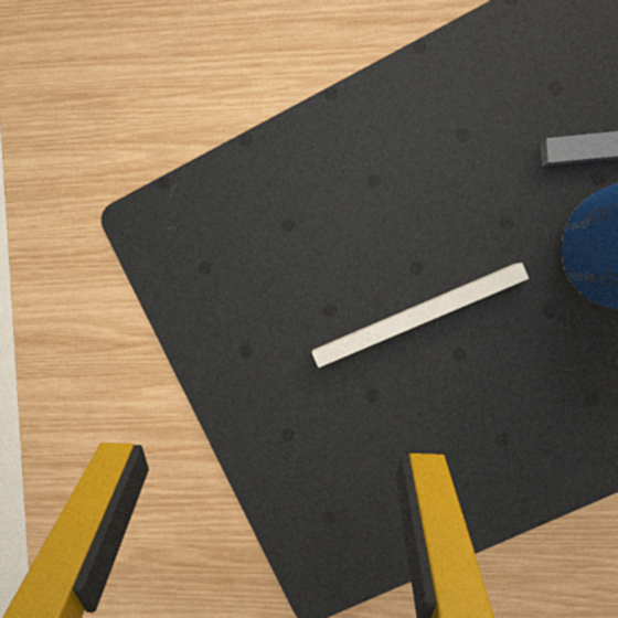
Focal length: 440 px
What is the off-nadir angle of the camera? 4°
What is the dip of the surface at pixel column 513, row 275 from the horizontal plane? 1°
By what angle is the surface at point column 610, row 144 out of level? 0°
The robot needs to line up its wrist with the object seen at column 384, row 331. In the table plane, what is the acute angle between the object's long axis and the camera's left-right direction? 24°
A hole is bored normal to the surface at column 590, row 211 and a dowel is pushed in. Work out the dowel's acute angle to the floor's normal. 90°
